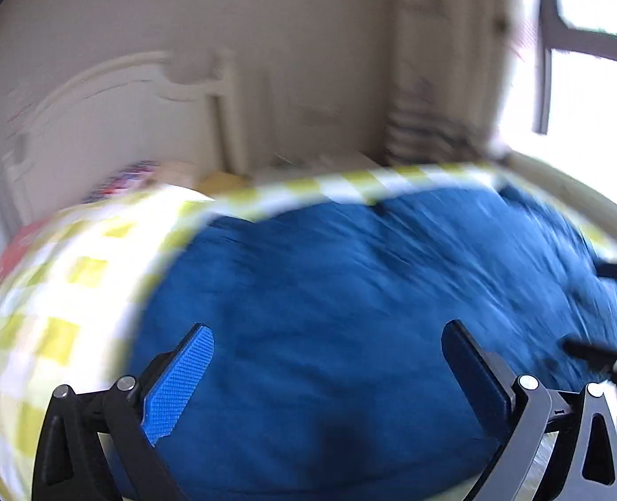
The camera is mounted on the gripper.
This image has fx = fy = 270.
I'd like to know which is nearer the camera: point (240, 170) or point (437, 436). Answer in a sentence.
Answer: The closer one is point (437, 436).
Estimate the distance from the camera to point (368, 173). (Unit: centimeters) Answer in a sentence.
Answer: Point (368, 173) sits about 53.8 centimetres away.
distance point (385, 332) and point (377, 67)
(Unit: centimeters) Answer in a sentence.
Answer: That's roughly 127.5 centimetres.
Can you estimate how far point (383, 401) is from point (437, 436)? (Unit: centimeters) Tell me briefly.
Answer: Around 4.5 centimetres.
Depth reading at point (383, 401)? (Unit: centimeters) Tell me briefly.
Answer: Roughly 15.8 centimetres from the viewpoint.
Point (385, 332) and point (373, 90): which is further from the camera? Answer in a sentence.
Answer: Point (373, 90) sits farther back.
